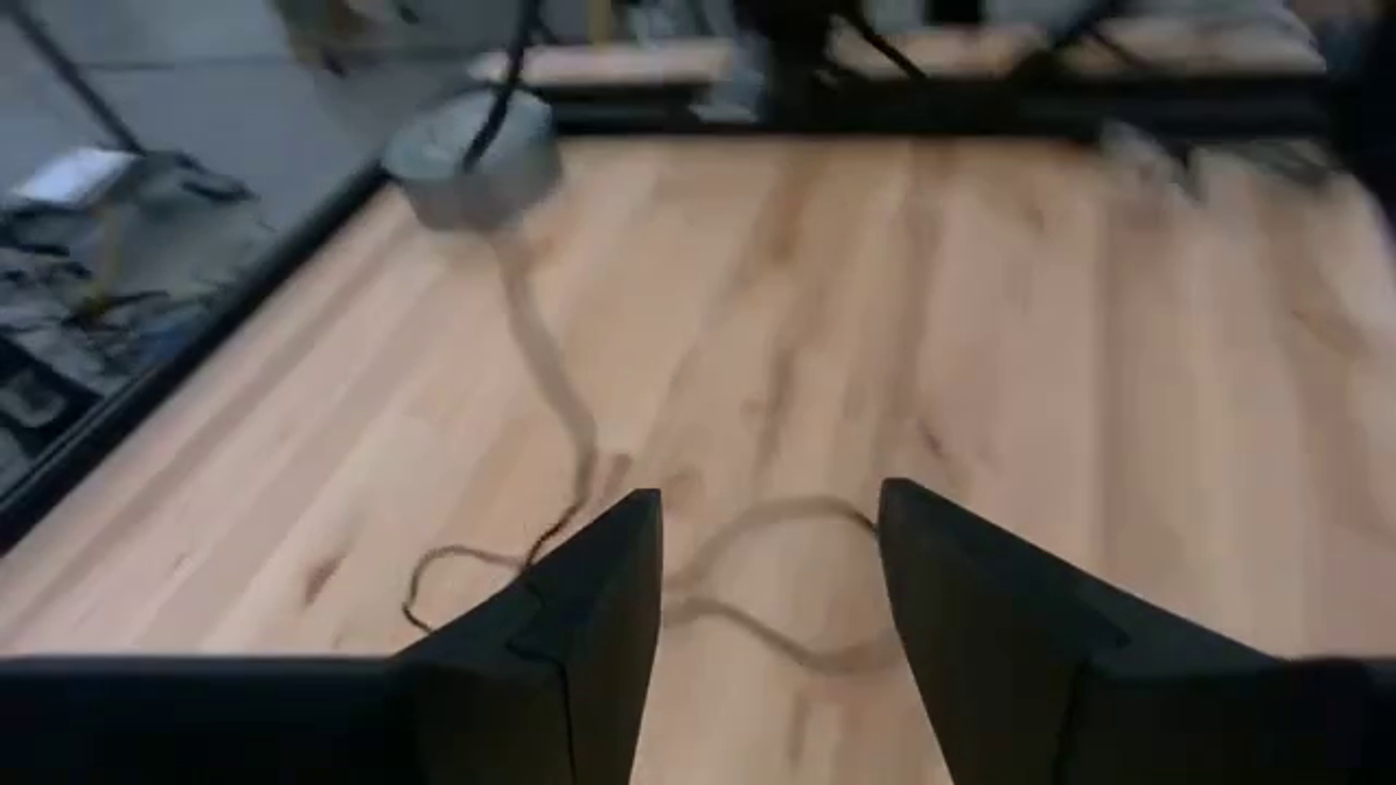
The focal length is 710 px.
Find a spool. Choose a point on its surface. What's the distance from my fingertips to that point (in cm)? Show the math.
Where the fingertips would meet: pixel (769, 522), depth ≈ 11.0 cm
Spool: pixel (476, 197), depth ≈ 54.3 cm
Forward = object depth − fingertip depth = 54.3 − 11.0 = 43.3 cm
Right of the fingertips ≈ -18.5 cm
Down from the fingertips ≈ -17.5 cm
Straight-line distance = √(forward² + right² + down²) = √(43.3² + (-18.5)² + (-17.5)²) = 50.2 cm
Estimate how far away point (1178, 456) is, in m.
0.322
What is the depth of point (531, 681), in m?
0.053
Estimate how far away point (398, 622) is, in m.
0.338
